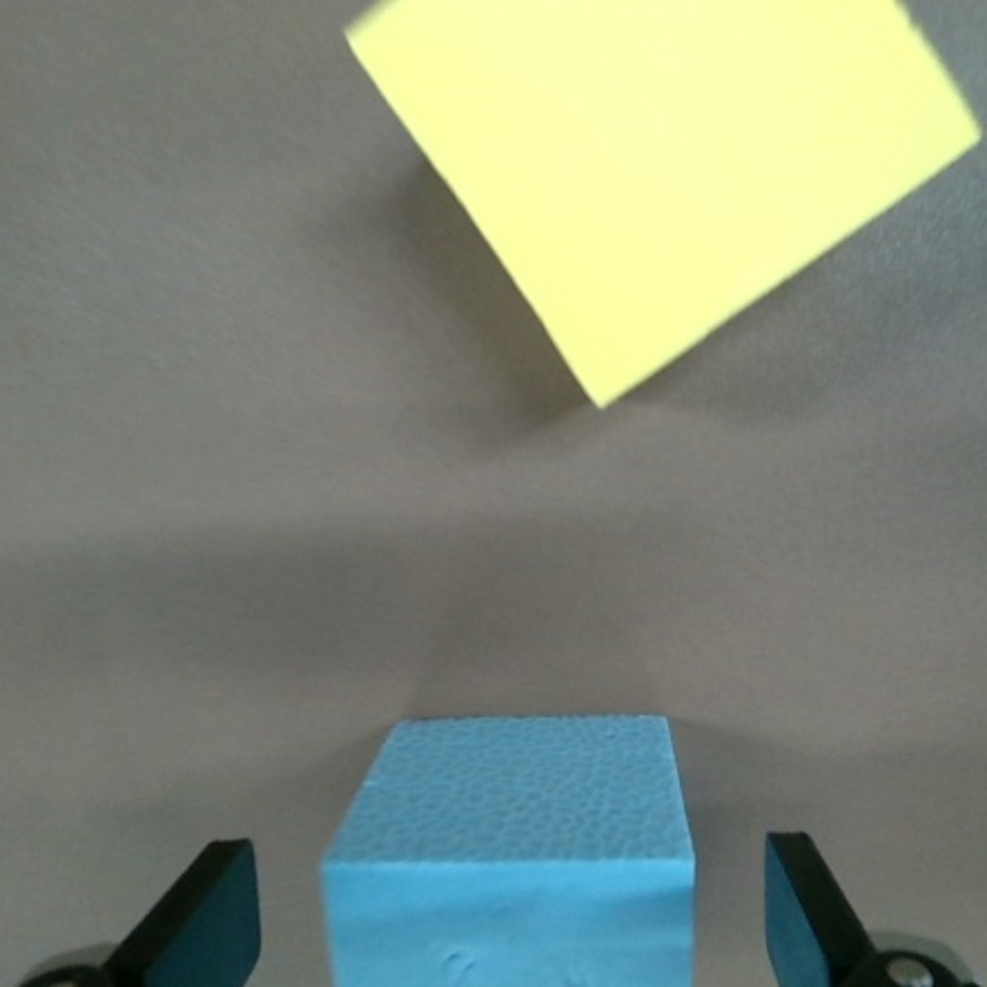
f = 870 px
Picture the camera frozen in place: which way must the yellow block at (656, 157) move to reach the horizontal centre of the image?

Left

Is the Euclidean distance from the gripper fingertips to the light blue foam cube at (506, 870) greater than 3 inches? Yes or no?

No

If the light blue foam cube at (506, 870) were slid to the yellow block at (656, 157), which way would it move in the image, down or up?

Up

